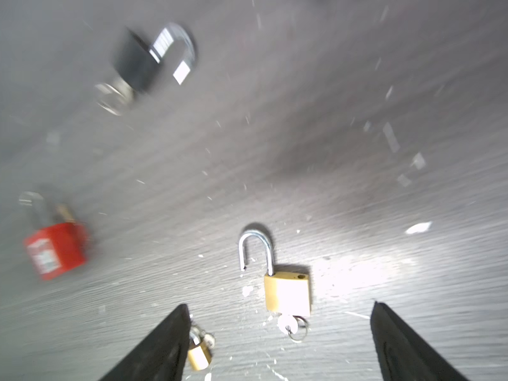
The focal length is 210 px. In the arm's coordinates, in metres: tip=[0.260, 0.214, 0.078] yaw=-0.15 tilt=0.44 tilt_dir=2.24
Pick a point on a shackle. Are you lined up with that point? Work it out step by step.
Shackle: pixel (255, 250)
Where the gripper would land: (310, 248)
Offset right in the picture ≈ -0.044 m
Offset up in the picture ≈ -0.007 m
Picture right, in the arm's axes = (cos(yaw), sin(yaw)) = (cos(-0.15), sin(-0.15)) = (0.989, -0.149)
Picture up, in the arm's axes = (-sin(yaw), cos(yaw)) = (0.149, 0.989)
Move = offset right × picture right + offset up × picture up = -0.044 × (0.989, -0.149) + (-0.007) × (0.149, 0.989) = (-0.045, 0.000) m
Goal = tip + move = (0.260, 0.214) + (-0.045, 0.000) = (0.215, 0.214) m
Distance to move = √((-0.045)² + 0.000²) = 0.045 m
Lined up (within 0.02 m)? 0.045 ≥ 0.02, so no
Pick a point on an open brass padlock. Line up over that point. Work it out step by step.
Open brass padlock: pixel (287, 292)
Where the gripper would land: (310, 248)
Offset right in the picture ≈ -0.015 m
Offset up in the picture ≈ -0.032 m
Picture right, in the arm's axes = (cos(yaw), sin(yaw)) = (cos(-0.15), sin(-0.15)) = (0.989, -0.149)
Picture up, in the arm's axes = (-sin(yaw), cos(yaw)) = (0.149, 0.989)
Move = offset right × picture right + offset up × picture up = -0.015 × (0.989, -0.149) + (-0.032) × (0.149, 0.989) = (-0.020, -0.029) m
Goal = tip + move = (0.260, 0.214) + (-0.020, -0.029) = (0.240, 0.185) m
Distance to move = √((-0.020)² + (-0.029)²) = 0.035 m
Lined up to begin with (within 0.02 m)? 0.035 ≥ 0.02, so no
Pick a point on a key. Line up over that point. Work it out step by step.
Key: pixel (287, 321)
Where the gripper would land: (310, 248)
Offset right in the picture ≈ -0.018 m
Offset up in the picture ≈ -0.061 m
Picture right, in the arm's axes = (cos(yaw), sin(yaw)) = (cos(-0.15), sin(-0.15)) = (0.989, -0.149)
Picture up, in the arm's axes = (-sin(yaw), cos(yaw)) = (0.149, 0.989)
Move = offset right × picture right + offset up × picture up = -0.018 × (0.989, -0.149) + (-0.061) × (0.149, 0.989) = (-0.027, -0.058) m
Goal = tip + move = (0.260, 0.214) + (-0.027, -0.058) = (0.233, 0.156) m
Distance to move = √((-0.027)² + (-0.058)²) = 0.064 m
Lined up to begin with (within 0.02 m)? 0.064 ≥ 0.02, so no
